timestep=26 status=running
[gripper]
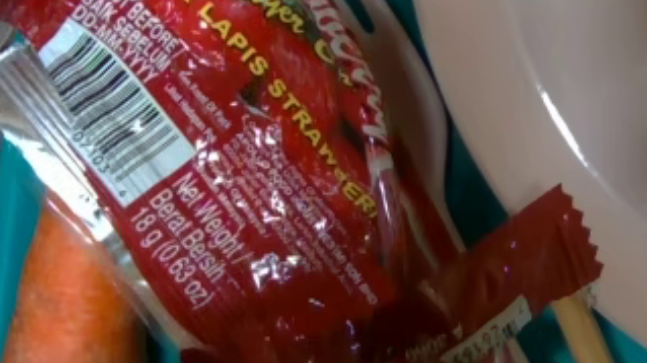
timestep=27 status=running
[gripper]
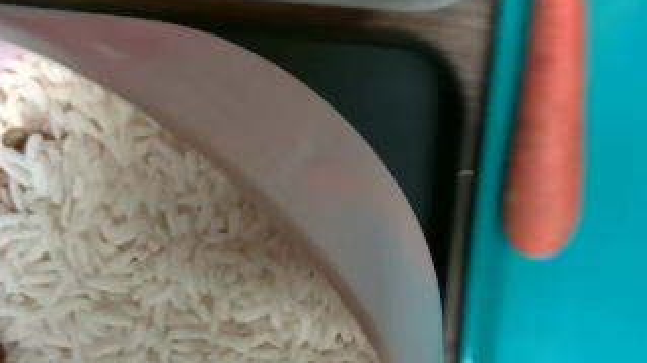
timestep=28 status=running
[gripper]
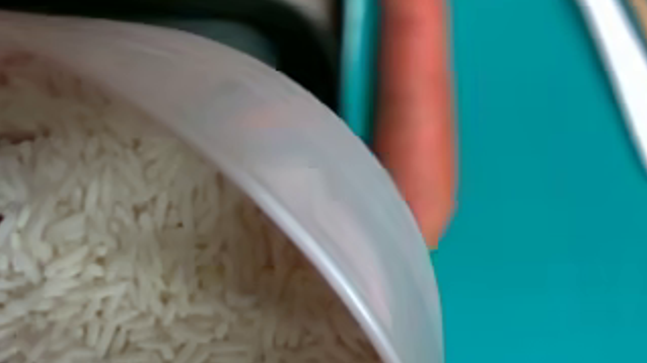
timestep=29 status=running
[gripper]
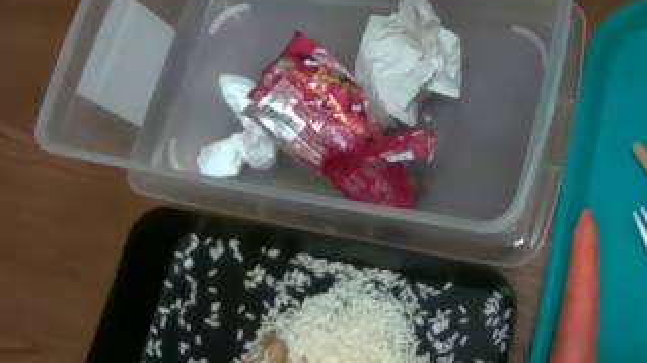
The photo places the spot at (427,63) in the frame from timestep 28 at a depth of 0.20 m.
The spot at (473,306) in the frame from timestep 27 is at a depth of 0.26 m.
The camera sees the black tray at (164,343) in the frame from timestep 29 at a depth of 0.48 m.
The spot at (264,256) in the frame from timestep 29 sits 0.47 m from the camera.
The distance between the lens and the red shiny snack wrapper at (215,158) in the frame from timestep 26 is 0.12 m.
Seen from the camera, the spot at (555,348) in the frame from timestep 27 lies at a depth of 0.27 m.
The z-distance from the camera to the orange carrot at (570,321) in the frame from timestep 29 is 0.36 m.
